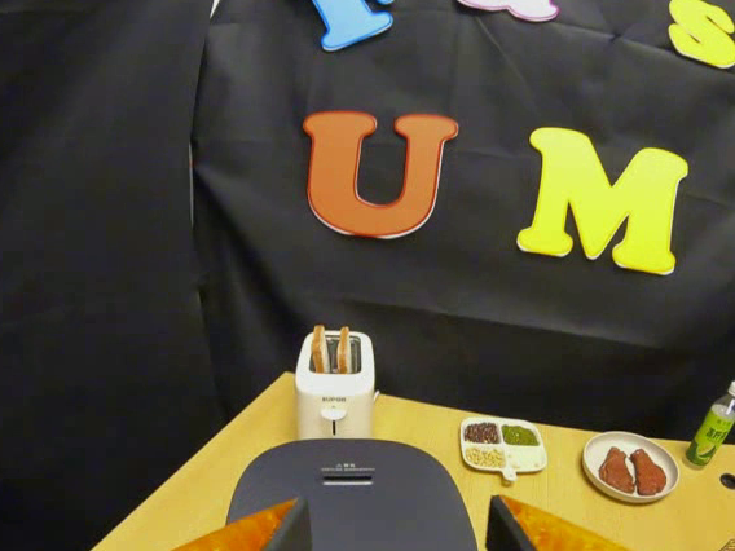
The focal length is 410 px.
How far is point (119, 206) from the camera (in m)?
0.627
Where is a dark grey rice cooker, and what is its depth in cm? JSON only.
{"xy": [353, 505], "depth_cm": 30.8}
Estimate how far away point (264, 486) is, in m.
0.314
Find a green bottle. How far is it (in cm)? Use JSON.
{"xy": [717, 424], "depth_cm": 56.5}
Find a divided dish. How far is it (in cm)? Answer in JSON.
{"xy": [504, 445], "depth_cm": 68.2}
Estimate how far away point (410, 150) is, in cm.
74.4
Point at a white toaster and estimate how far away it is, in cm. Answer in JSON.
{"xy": [335, 389], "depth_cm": 55.3}
